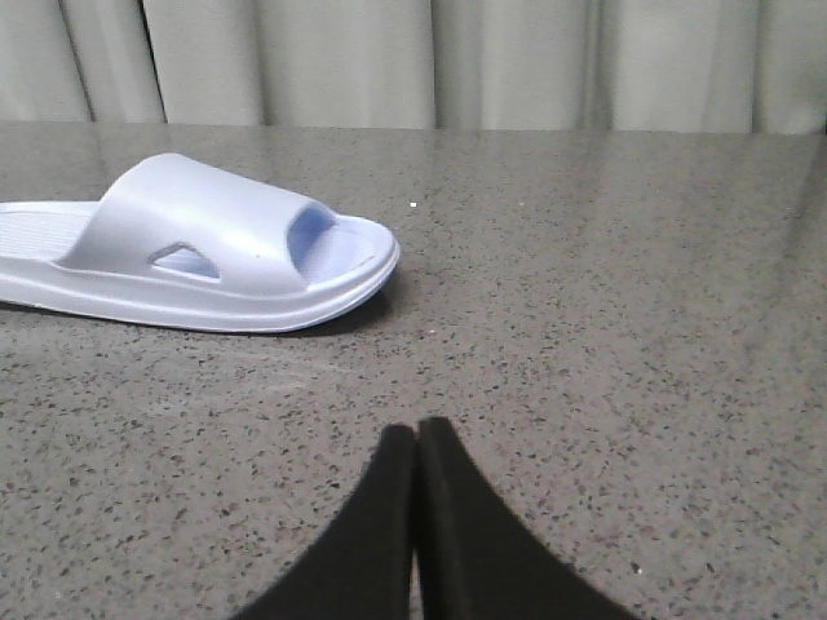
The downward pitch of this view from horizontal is 30 degrees.
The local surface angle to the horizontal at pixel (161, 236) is 59 degrees.
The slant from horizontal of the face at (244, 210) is 18 degrees.
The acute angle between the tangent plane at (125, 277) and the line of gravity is 4 degrees.
